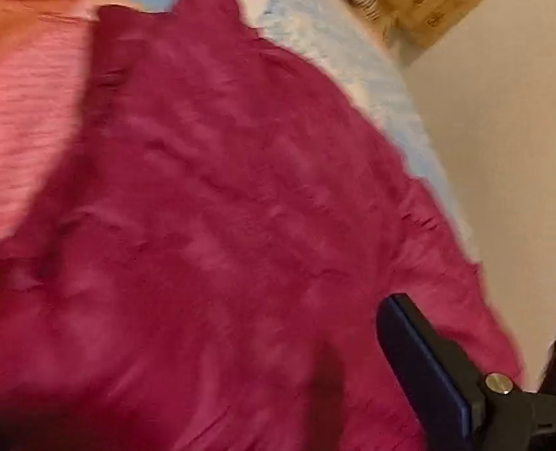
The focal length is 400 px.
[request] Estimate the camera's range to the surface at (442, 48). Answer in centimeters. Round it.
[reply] About 184 cm from the camera.
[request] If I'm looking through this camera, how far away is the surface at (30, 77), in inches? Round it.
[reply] Close to 5 in.
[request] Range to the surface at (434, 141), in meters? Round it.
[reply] Its depth is about 2.16 m.
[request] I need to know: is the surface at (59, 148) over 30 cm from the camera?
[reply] nope
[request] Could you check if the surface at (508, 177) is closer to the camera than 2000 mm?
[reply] yep
